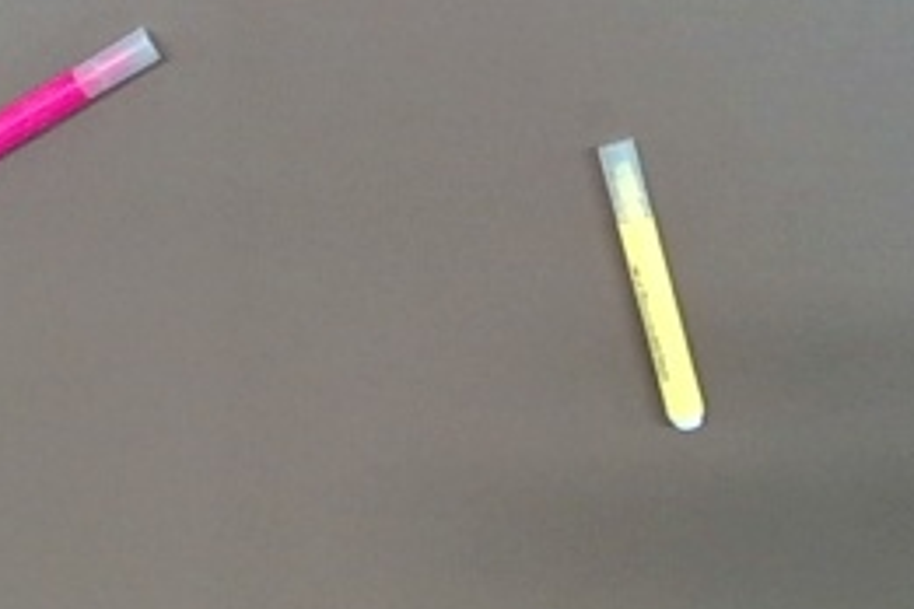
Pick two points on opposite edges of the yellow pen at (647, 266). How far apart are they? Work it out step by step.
Real size ≈ 13.2 cm
Edge pixels: (616, 145), (690, 429)
Size in pixels = √((690 - 616)² + (429 - 145)²) = 293 px
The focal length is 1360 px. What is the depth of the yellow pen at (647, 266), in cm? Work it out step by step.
Distance from the camera = focal length · real size / size in pixels = 1360 · 13.2 / 293 = 61.3 cm
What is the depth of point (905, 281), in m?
0.596
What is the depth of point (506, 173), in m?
0.593
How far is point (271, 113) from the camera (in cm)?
59.2
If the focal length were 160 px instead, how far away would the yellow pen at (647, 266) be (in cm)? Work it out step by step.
Distance from the camera = focal length · real size / size in pixels = 160 · 13.2 / 293 = 7.2 cm
